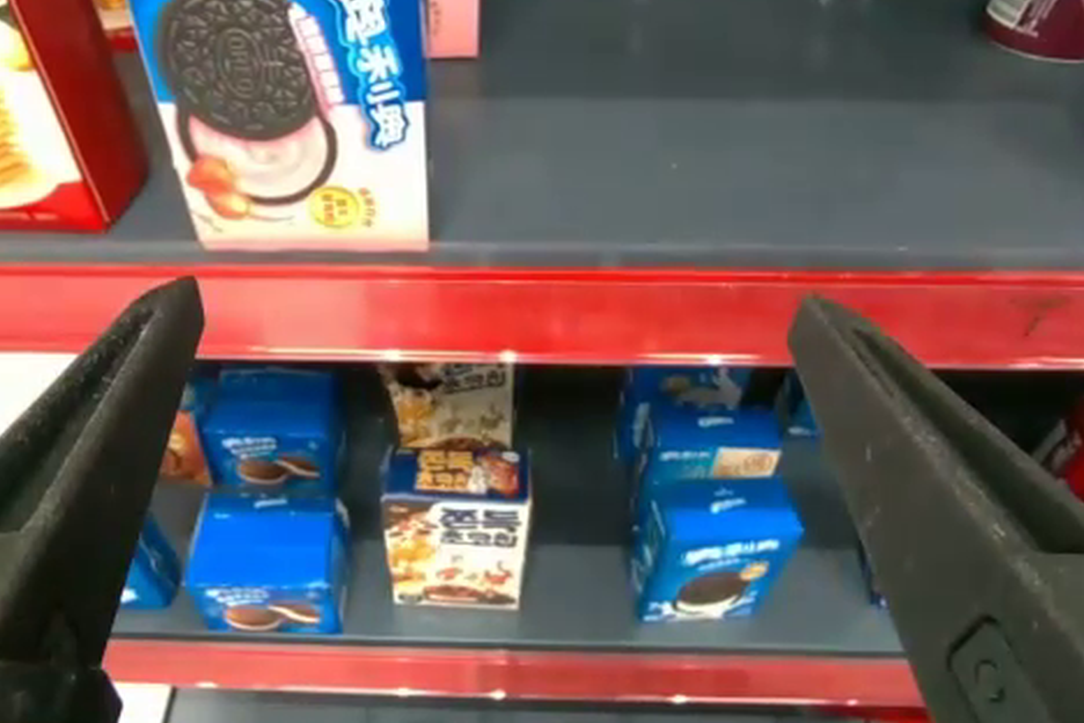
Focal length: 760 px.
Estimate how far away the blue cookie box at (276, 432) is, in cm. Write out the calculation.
Real size ≈ 11.6 cm
Opposite edges: (202, 432), (341, 432)
Size in pixels = 341 - 202 = 139 px
Distance from the camera = focal length · real size / size in pixels = 760 · 11.6 / 139 = 63.4 cm
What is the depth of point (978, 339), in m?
0.258
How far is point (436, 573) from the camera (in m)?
0.581
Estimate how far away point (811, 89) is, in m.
0.333
